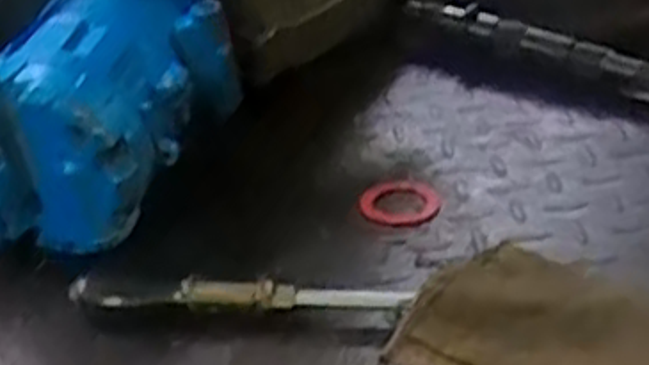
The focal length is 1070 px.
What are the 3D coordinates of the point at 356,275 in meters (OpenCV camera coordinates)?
(0.017, 0.050, 0.572)

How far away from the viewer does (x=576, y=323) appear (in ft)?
1.684

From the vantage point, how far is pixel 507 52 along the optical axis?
0.781 m

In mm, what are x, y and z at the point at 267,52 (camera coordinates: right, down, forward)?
(-39, -87, 723)

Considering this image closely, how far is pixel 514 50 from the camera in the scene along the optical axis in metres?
0.778

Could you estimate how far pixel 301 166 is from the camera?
0.666m

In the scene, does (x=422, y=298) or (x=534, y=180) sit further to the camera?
(x=534, y=180)

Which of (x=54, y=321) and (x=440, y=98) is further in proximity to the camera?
(x=440, y=98)

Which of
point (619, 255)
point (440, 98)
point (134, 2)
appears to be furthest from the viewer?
point (440, 98)

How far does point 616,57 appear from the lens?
73.3cm

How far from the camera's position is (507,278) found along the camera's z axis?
539mm

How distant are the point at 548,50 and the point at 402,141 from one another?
14.0 centimetres

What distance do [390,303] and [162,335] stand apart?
0.377ft

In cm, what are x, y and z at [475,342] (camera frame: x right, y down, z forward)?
(7.1, 7.5, 50.4)

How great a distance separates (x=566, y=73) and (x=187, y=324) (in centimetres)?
35.9

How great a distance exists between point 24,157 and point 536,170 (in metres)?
0.306

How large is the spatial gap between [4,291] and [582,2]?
469 mm

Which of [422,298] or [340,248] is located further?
[340,248]

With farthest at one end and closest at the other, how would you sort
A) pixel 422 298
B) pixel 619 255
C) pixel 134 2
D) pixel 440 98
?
pixel 440 98, pixel 134 2, pixel 619 255, pixel 422 298

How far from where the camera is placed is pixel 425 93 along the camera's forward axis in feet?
2.468

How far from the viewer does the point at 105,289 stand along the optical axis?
550 mm

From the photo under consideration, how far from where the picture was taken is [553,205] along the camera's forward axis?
2.053ft

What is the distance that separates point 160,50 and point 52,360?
0.628 ft
